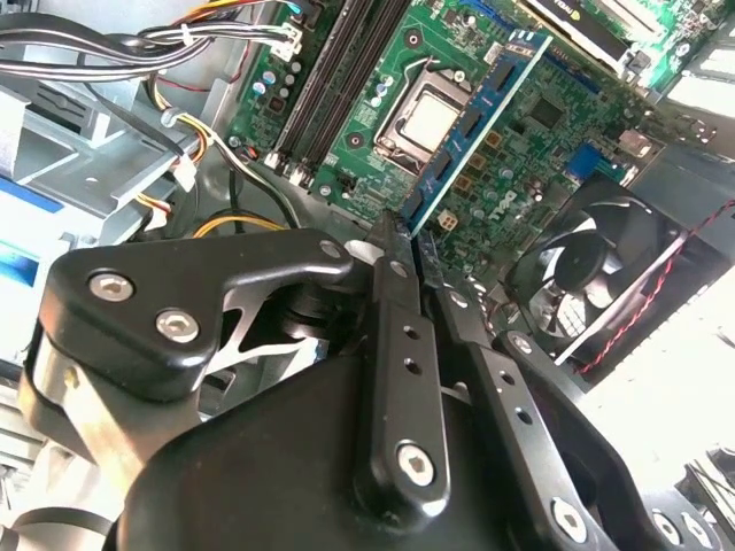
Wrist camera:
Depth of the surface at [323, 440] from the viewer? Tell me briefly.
2.8 inches, roughly.

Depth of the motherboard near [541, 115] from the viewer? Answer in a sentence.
The camera is 12.3 inches from the motherboard near [541, 115].

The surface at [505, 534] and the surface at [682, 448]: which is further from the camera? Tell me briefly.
The surface at [682, 448], I'd say.

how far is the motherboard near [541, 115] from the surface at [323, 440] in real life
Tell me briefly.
Around 12.0 inches.

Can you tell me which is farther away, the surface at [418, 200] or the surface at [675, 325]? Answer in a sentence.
The surface at [675, 325] is further.

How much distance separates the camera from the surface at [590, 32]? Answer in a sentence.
Its depth is about 8.9 inches.

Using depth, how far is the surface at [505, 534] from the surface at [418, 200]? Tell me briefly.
Looks like 4.6 inches.

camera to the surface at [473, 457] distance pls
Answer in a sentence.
Its depth is about 3.2 inches.

